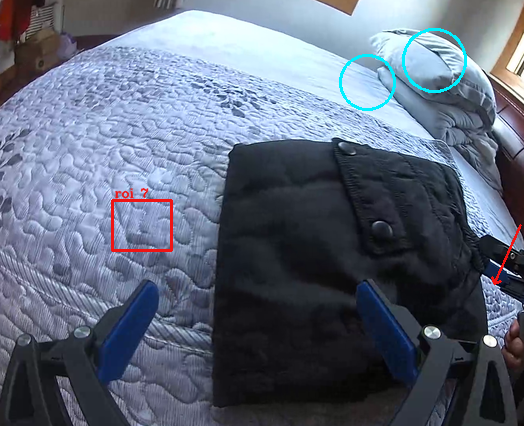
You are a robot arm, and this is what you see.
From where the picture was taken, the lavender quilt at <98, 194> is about 19.7 cm away.
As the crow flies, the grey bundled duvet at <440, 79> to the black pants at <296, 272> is 108.4 cm.
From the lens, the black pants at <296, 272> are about 15.1 cm away.
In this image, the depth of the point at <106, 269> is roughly 16.1 cm.
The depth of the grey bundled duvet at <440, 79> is 68.5 cm.
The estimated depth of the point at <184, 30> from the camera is 71.3 cm.
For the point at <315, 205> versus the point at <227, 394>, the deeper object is the point at <315, 205>.
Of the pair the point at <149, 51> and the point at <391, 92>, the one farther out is the point at <391, 92>.
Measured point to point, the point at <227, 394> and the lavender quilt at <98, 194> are 20.6 cm apart.
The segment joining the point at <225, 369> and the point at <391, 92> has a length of 131.7 cm.
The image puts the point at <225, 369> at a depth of 12.1 cm.
